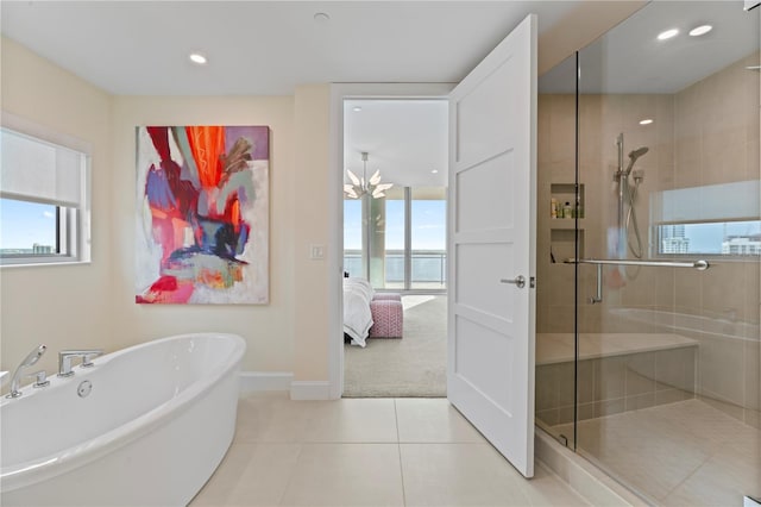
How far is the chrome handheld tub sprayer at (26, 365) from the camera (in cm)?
145.2
